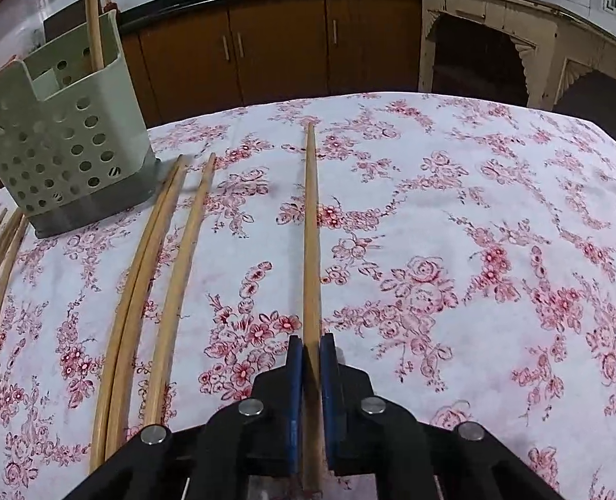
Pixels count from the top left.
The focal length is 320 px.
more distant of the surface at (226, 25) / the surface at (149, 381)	The surface at (226, 25)
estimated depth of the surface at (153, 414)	0.110 m
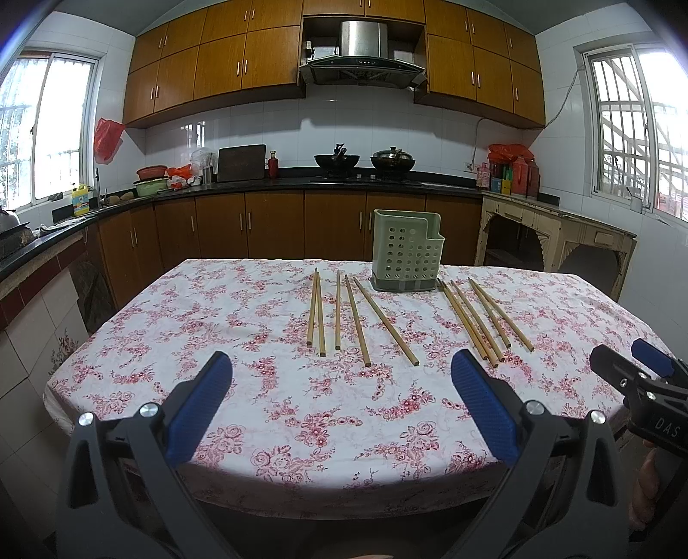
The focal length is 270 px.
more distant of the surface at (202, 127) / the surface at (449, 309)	The surface at (202, 127)
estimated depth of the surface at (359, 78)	1.537 m
